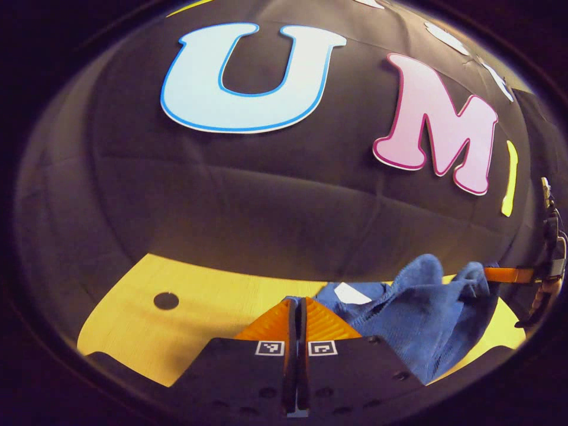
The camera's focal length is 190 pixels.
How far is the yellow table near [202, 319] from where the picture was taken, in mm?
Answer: About 281 mm.
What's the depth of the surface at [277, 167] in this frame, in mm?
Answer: Estimated at 275 mm.
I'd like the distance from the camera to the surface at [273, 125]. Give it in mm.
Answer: Estimated at 237 mm.
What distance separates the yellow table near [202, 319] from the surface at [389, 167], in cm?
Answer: Looks like 46 cm.
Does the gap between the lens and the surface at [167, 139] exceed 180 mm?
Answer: yes
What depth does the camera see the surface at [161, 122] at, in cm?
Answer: Somewhere near 23 cm.
